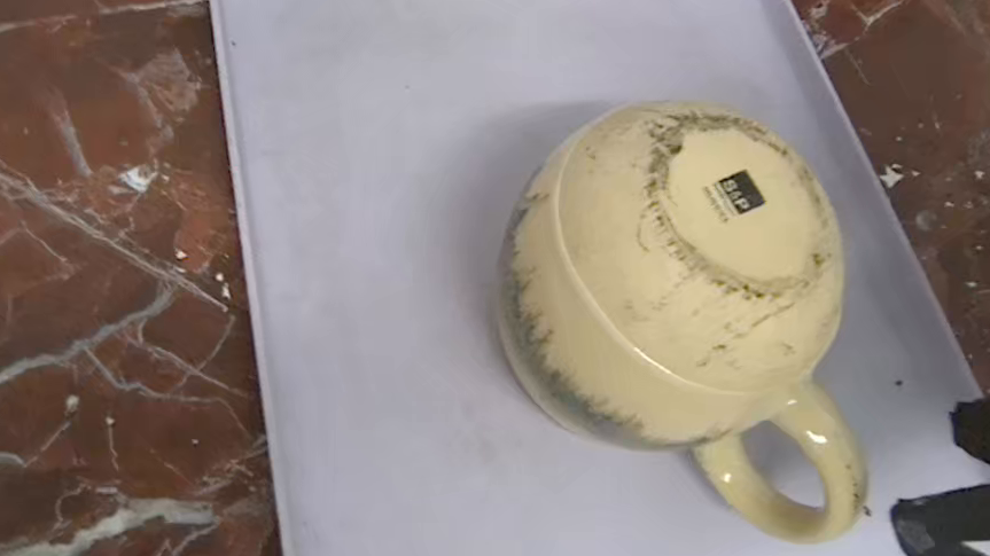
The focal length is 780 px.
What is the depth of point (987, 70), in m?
0.400
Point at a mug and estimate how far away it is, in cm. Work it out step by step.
Location: (668, 266)
Opposite edges: (502, 345), (842, 312)
Apparent span = sqrt((842 - 502)**2 + (345 - 312)**2) = 342 px
Real span ~ 9.4 cm
Distance from the camera = focal length * real span / apparent span = 780 * 9.4 / 342 = 21.4 cm
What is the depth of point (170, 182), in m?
0.282
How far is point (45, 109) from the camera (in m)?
0.284
